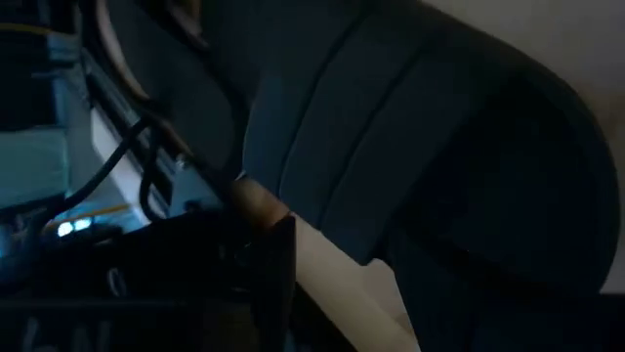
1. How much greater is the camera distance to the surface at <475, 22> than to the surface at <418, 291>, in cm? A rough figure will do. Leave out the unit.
4
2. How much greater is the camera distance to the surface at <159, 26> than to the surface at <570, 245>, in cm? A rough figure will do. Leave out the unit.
12
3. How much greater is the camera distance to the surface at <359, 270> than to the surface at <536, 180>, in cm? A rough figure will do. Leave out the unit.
8
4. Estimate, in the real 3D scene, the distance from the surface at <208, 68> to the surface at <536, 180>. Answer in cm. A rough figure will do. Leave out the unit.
19
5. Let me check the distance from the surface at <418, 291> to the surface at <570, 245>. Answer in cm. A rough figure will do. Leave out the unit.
7
